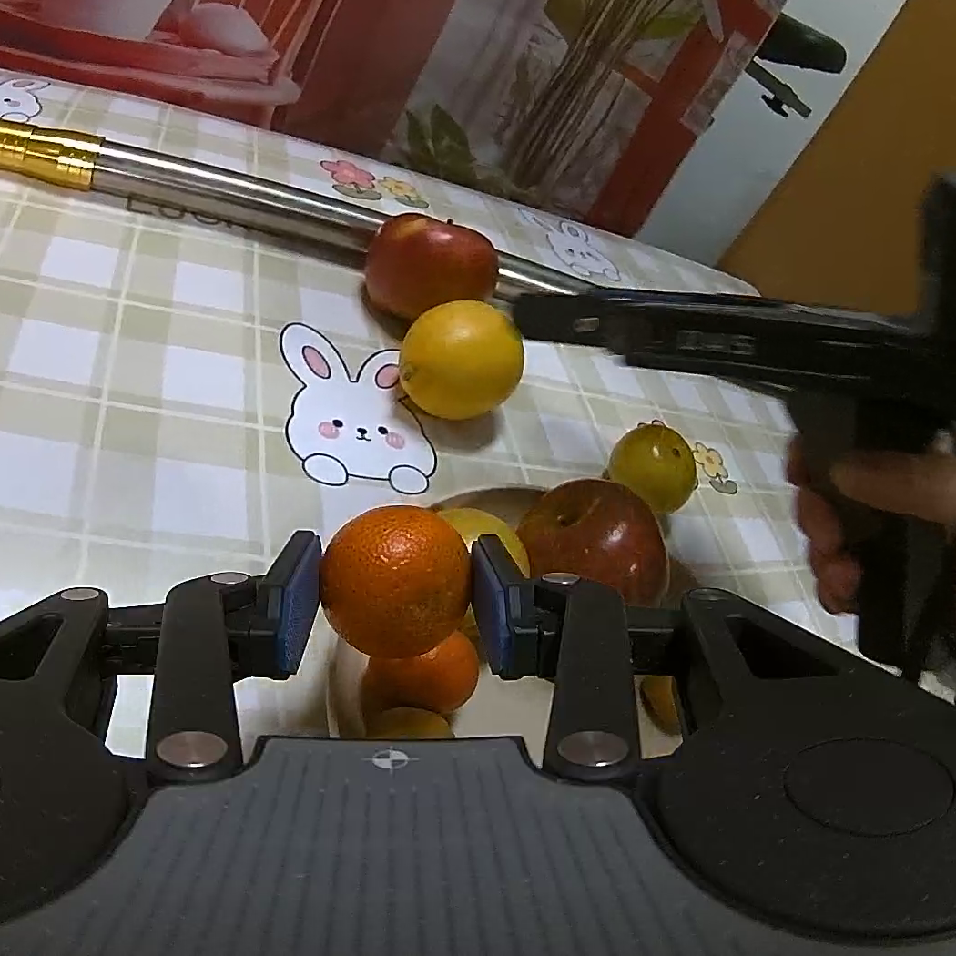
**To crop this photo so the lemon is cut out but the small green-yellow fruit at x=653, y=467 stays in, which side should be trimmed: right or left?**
left

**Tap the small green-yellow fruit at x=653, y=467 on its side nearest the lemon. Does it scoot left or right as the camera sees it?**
right

